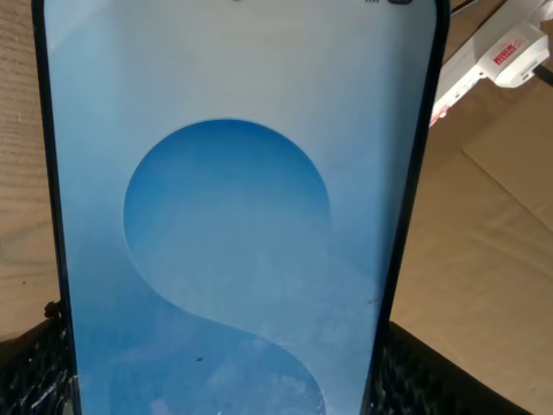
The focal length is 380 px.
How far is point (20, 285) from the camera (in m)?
0.29
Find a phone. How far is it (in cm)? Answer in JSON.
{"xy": [237, 108], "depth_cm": 7.2}
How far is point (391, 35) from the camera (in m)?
0.07
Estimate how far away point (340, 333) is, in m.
0.09
